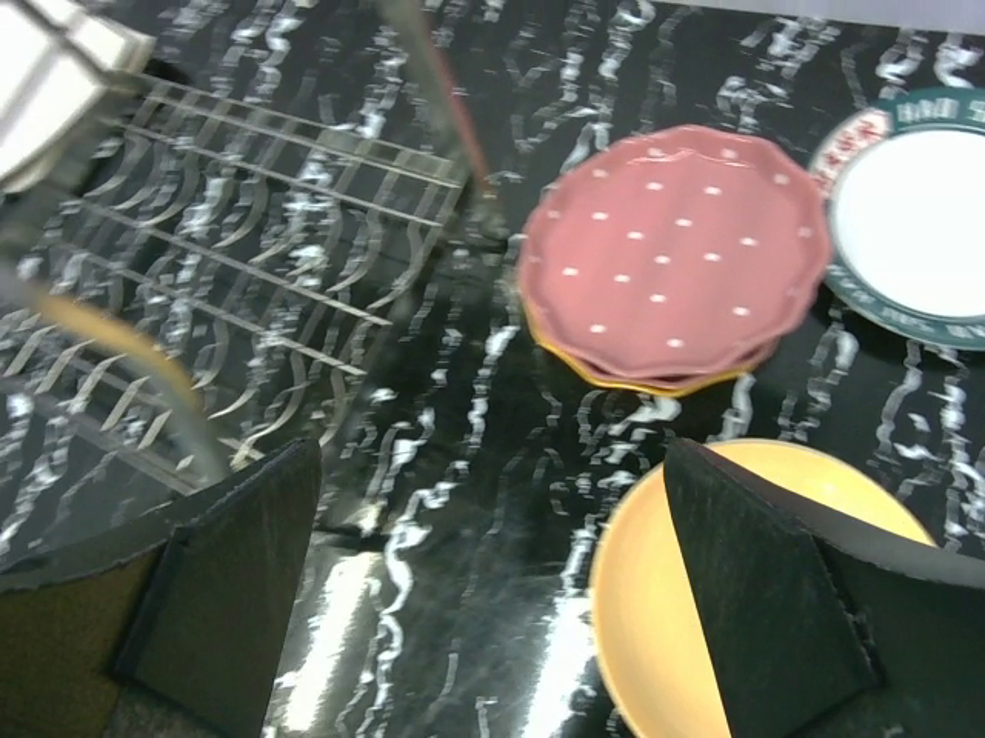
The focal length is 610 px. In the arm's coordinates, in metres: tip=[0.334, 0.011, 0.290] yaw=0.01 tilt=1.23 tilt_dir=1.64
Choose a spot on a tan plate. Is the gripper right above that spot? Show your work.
Tan plate: at (647, 600)
Going straight down, the gripper lands at: (569, 544)
Gap right in the image ~ 0.048 m
Gap up in the image ~ -0.036 m
Image right, in the arm's axes = (cos(yaw), sin(yaw)) = (cos(0.01), sin(0.01)) = (1.000, 0.010)
Image up, in the arm's axes = (-sin(yaw), cos(yaw)) = (-0.010, 1.000)
Move = gap right * image right + gap up * image up = 0.048 * (1.000, 0.010) + (-0.036) * (-0.010, 1.000) = (0.048, -0.036) m
Goal = tip + move = (0.334, 0.011) + (0.048, -0.036) = (0.382, -0.025) m
Distance to move = sqrt(0.048**2 + (-0.036)**2) = 0.060 m
Lined up (within 0.02 m)? 0.060 >= 0.02, so no
